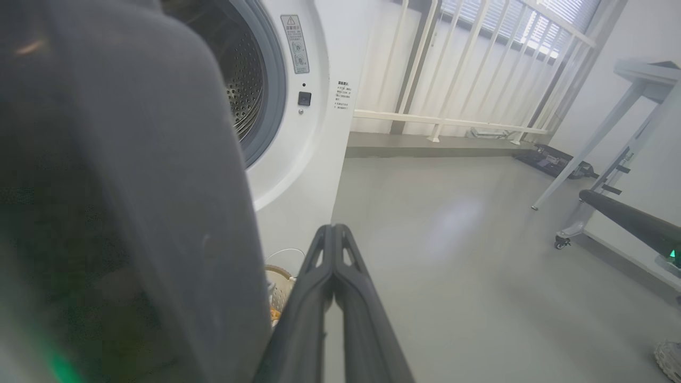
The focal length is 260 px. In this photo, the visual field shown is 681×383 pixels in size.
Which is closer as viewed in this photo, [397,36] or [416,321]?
[416,321]

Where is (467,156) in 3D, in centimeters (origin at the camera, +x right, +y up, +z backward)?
(87.8, 19.2, -181.0)

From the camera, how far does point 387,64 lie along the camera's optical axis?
57.23 inches

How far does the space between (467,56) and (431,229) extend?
1.05 metres

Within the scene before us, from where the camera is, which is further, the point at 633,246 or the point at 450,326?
the point at 633,246

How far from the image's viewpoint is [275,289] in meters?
0.55

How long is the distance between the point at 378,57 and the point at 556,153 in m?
1.55

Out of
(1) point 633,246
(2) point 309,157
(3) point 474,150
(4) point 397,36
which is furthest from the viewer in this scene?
(3) point 474,150

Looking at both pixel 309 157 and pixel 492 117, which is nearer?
pixel 309 157

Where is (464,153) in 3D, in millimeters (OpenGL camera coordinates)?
(844, 208, -1785)

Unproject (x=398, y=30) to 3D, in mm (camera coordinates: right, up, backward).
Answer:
(303, 794, -1350)

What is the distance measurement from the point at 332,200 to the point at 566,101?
231.5cm

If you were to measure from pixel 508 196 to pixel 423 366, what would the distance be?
114.7cm

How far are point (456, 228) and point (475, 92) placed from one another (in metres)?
1.01

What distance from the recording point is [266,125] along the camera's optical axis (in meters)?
0.45

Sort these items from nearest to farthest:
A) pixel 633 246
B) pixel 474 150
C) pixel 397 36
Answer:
pixel 633 246 < pixel 397 36 < pixel 474 150

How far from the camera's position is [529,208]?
1302 millimetres

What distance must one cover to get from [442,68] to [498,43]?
362mm

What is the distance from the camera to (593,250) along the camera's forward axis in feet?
3.53

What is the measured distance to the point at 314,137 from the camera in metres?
0.49

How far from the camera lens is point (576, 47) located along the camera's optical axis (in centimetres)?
174.5

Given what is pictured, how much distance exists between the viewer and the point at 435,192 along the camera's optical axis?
4.225 ft

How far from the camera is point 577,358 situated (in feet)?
2.09
